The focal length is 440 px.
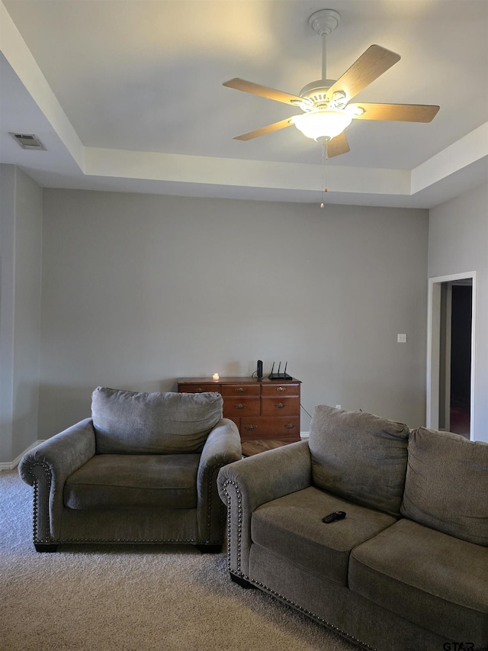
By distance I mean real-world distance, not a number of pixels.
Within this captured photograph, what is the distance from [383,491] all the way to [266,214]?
146 inches

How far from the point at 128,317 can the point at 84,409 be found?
1142 millimetres

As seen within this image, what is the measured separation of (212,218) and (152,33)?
8.61 ft

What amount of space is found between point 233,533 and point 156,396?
49.2 inches

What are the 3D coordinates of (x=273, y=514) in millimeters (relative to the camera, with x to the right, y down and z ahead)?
(147, 946, 2189)

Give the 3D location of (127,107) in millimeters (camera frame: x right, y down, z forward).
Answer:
(-926, -1731, 3488)

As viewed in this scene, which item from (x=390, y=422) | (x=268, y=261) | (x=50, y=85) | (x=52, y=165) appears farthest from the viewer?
(x=268, y=261)

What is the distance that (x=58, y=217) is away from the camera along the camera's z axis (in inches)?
192

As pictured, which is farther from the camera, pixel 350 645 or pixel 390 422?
pixel 390 422

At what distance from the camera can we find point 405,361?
17.9 ft

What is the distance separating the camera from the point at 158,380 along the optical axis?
5031mm

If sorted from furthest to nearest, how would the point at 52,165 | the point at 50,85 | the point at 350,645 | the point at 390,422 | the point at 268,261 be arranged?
the point at 268,261
the point at 52,165
the point at 50,85
the point at 390,422
the point at 350,645

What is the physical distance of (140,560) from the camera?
2.62 meters

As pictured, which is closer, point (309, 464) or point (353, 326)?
point (309, 464)

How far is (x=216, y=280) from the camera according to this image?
203 inches

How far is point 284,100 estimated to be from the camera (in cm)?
244

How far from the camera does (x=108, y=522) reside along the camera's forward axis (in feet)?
8.78

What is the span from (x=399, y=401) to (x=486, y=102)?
3.39 metres

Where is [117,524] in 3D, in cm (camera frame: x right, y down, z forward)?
(-78, 122, 268)

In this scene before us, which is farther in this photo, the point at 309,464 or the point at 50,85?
the point at 50,85

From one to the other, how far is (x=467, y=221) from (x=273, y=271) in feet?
7.14

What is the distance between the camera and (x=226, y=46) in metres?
2.67

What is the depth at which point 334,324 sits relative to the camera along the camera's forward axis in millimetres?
5355
